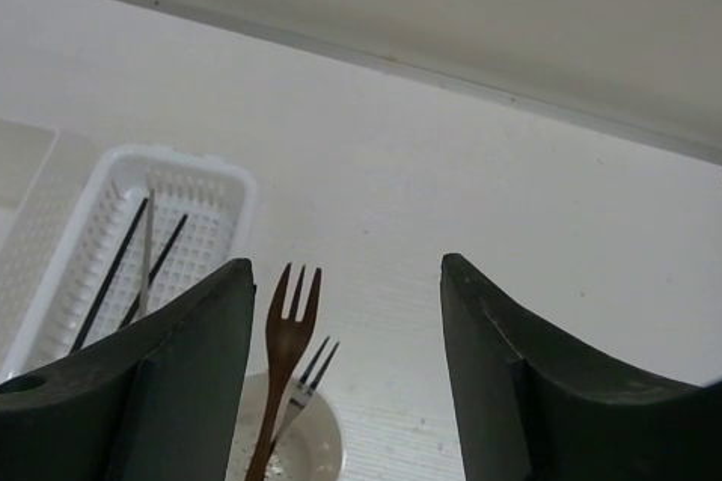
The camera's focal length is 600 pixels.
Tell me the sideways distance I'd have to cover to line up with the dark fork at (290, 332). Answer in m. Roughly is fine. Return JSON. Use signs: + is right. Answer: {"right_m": -0.03}
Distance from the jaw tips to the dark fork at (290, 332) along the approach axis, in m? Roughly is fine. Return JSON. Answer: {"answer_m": 0.05}
